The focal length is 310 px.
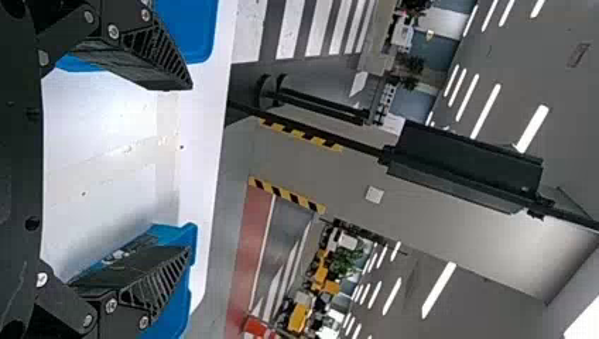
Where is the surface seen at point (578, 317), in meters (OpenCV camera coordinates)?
(1.871, 1.002, 2.041)

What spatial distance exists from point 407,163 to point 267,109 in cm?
152.6

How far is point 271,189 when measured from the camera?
2846mm

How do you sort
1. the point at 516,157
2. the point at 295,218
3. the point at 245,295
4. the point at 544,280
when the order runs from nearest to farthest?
the point at 516,157 < the point at 544,280 < the point at 245,295 < the point at 295,218

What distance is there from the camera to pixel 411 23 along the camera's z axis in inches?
353.08

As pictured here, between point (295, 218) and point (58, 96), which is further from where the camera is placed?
point (295, 218)

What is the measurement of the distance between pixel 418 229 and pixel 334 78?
2.98 m

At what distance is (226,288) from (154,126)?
3.37 meters

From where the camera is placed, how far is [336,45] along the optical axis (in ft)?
13.92

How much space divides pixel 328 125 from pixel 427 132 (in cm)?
126.3

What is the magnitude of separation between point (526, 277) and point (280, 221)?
10.038 ft

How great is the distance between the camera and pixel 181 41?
1.436 ft

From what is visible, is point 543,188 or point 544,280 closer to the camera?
point 544,280

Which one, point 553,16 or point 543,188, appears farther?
point 553,16

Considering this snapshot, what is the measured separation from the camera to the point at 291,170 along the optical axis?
106.79 inches

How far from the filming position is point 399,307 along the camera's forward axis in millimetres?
6245

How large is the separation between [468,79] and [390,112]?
4209 mm

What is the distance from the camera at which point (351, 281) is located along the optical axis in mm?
10041

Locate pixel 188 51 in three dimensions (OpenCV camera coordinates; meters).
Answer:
(-0.159, -0.168, 0.436)

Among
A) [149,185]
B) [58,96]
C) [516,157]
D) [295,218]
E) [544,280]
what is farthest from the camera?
[295,218]

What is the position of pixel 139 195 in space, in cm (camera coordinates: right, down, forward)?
(-27.6, 4.7, 52.1)

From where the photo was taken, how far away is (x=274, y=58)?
8.428 ft

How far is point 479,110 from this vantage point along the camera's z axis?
600.5 centimetres
